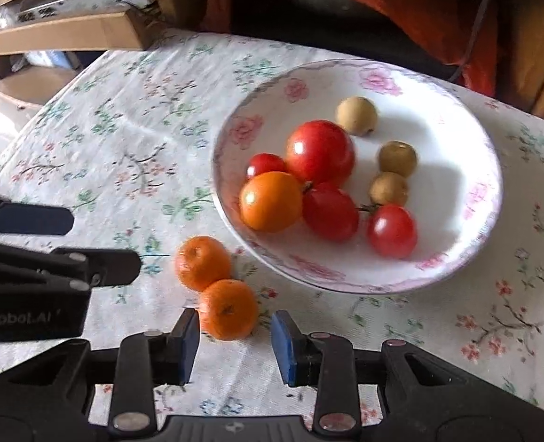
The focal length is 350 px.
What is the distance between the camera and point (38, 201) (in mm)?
252

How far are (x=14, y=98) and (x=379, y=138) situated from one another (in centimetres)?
80.2

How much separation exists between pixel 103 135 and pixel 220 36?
0.167 meters

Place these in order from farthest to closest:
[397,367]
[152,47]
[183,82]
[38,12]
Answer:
[38,12] → [152,47] → [183,82] → [397,367]

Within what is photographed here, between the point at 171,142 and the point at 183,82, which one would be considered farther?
the point at 183,82

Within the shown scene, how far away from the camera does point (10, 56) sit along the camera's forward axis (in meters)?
0.660

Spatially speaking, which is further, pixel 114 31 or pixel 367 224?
pixel 114 31

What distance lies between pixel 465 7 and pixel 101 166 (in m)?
0.461

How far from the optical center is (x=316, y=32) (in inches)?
14.03

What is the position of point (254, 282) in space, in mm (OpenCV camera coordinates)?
(-10, 37, 205)

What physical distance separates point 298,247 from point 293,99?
121mm

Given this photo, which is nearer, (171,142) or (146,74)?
(171,142)

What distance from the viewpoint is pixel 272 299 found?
0.199 metres

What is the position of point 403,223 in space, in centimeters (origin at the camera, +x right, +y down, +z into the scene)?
(7.0, 0.1, 17.8)

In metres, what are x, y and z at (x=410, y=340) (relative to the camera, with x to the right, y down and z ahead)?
(0.078, 0.064, 0.175)

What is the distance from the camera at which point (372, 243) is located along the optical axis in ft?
0.622

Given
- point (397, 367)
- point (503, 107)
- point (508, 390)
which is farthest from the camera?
point (503, 107)

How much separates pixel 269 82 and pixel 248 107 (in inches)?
1.05

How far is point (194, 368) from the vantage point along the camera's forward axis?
183mm

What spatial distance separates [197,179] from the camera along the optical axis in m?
0.248

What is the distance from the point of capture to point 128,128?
28.4cm

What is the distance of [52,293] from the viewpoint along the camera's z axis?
3.45 inches

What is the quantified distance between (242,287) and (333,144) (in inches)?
3.68
